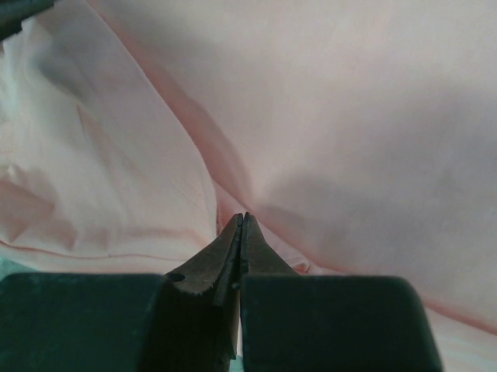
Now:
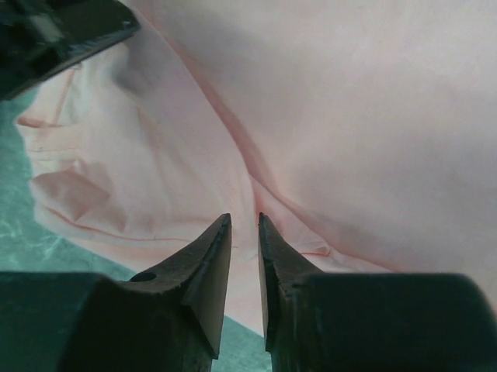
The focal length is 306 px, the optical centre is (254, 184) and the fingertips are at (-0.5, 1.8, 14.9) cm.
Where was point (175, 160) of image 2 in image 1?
[126, 165]
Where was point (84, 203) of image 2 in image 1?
[21, 219]
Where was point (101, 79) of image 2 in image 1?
[28, 69]
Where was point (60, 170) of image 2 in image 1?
out of view
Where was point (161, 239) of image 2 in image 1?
[117, 256]
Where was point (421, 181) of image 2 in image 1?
[410, 186]
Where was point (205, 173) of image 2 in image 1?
[163, 179]
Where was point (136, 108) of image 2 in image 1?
[74, 104]
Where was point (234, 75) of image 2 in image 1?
[191, 63]
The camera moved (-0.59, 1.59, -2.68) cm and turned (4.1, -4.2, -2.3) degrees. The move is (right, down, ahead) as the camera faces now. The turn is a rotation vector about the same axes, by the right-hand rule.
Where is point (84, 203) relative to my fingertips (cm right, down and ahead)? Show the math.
Same point in image 1: (21, 219)
Lens distortion: small
Without the rotation = (21, 219) rotated by (-4.1, 4.2, 2.3) degrees = (51, 230)
Parallax in x = 51 - 84 = -33 px
Pixels from centre = 51 - 254 = -203 px
Depth = (focal length × move right - pixels from centre × move ahead) / parallax = (306 × (-0.59) - (-203) × (-2.68)) / (-33) = (-180.54 - 544.04) / (-33) = -724.58 / (-33) = 22.0 cm
Right of the camera ≈ -12.4 cm
Down from the camera ≈ 1.4 cm
From the fingertips = (right, down, depth) - fingertips = (-12.4, 1.4, 22.0) - (-0.5, 1.8, 14.9) = (-11.9, -0.4, 7.1) cm
Would closing now pinch that exact spot? no
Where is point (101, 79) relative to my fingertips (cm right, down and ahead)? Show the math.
Same point in image 1: (28, 69)
Lens distortion: small
Without the rotation = (28, 69) rotated by (-4.1, 4.2, 2.3) degrees = (70, 90)
Parallax in x = 70 - 101 = -31 px
Pixels from centre = 70 - 254 = -184 px
Depth = (focal length × move right - pixels from centre × move ahead) / parallax = (306 × (-0.59) - (-184) × (-2.68)) / (-31) = (-180.54 - 493.12) / (-31) = -673.66 / (-31) = 21.7 cm
Right of the camera ≈ -11.0 cm
Down from the camera ≈ -7.6 cm
From the fingertips = (right, down, depth) - fingertips = (-11.0, -7.6, 21.7) - (-0.5, 1.8, 14.9) = (-10.5, -9.4, 6.8) cm
Would closing now pinch that exact spot? no
